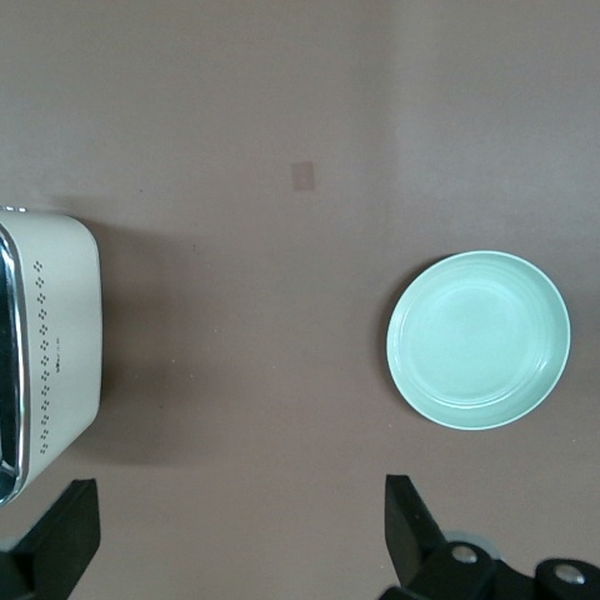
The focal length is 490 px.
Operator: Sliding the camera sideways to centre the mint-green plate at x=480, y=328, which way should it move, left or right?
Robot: Right.
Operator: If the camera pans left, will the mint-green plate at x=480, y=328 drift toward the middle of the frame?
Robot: No.
